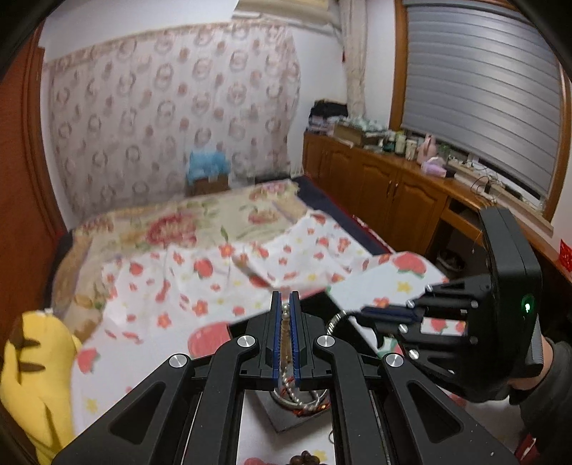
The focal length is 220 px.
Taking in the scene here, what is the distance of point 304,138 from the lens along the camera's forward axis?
2.083 meters

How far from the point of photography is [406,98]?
1379mm

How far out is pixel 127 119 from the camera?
1.208 metres

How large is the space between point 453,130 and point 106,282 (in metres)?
2.220

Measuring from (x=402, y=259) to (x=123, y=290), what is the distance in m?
0.805

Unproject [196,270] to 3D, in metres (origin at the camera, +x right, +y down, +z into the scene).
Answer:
(-0.313, 0.095, 0.721)

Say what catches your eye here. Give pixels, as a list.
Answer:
- pearl necklace [285, 343]
- bangle [336, 320]
- yellow plush toy [36, 376]

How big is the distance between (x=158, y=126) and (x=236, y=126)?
69.4 cm

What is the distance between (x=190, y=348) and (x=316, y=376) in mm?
245

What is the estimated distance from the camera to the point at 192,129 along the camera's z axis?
5.147 ft

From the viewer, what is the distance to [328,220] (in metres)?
1.014

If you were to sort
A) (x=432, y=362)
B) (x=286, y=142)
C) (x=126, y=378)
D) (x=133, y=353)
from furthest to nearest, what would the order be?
1. (x=286, y=142)
2. (x=133, y=353)
3. (x=126, y=378)
4. (x=432, y=362)

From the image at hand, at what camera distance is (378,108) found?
1.622m

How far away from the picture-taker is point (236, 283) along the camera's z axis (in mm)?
678

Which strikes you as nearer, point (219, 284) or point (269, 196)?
point (219, 284)

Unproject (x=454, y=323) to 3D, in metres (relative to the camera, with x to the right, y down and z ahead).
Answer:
(0.291, 0.137, 0.278)

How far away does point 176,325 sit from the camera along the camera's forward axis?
19.33 inches
